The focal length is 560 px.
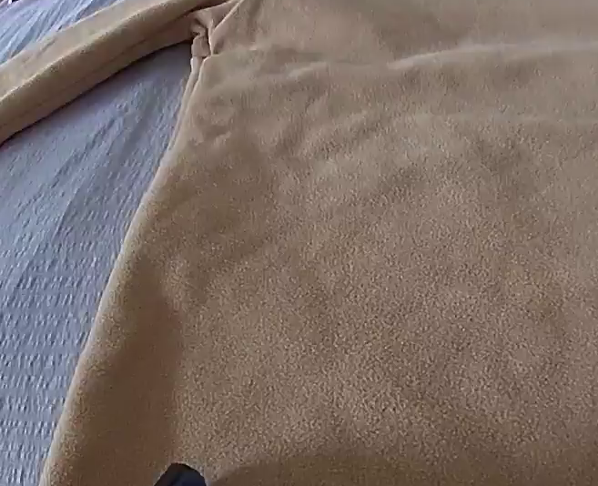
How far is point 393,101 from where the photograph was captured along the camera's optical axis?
7.73 inches

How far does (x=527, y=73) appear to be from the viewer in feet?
0.641

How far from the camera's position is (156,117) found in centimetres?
22.6

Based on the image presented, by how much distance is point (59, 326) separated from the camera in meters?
0.159

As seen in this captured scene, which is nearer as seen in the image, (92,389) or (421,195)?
(92,389)

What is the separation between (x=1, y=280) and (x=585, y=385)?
0.183m

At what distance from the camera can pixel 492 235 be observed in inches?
5.70

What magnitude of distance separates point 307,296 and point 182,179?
0.063 meters

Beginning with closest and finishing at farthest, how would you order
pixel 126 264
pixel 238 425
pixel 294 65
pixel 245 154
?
pixel 238 425 → pixel 126 264 → pixel 245 154 → pixel 294 65

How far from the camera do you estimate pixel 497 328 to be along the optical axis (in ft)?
0.411

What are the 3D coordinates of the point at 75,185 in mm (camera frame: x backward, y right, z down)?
(-204, -87, -23)

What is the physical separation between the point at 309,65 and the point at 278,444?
151mm

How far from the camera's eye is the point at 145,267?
0.154m

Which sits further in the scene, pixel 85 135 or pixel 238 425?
pixel 85 135

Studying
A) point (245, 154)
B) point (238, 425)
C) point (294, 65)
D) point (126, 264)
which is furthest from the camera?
point (294, 65)

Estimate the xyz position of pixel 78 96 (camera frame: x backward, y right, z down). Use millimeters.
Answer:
(-257, -111, -73)

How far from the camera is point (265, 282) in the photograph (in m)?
0.148

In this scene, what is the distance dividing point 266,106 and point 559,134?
10.4 cm

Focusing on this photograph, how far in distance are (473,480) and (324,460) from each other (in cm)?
3.2

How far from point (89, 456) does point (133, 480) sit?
1.2 centimetres

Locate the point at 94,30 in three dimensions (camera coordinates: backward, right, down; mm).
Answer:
(-316, -132, -130)

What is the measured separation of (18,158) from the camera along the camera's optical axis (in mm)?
236

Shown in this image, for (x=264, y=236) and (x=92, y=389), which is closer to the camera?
(x=92, y=389)
